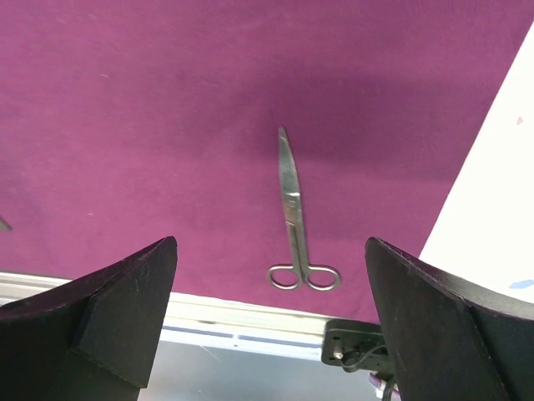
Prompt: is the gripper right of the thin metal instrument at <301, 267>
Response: No.

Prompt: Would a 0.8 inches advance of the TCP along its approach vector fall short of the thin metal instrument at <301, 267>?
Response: Yes.

